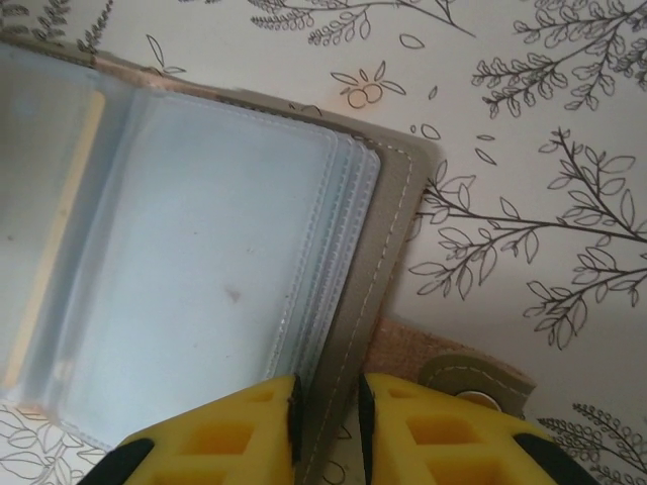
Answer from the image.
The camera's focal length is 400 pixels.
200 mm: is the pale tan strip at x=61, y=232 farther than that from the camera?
No

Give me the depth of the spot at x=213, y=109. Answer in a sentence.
The spot at x=213, y=109 sits about 102 mm away.

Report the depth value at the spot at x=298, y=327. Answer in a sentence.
The camera is 94 mm from the spot at x=298, y=327.

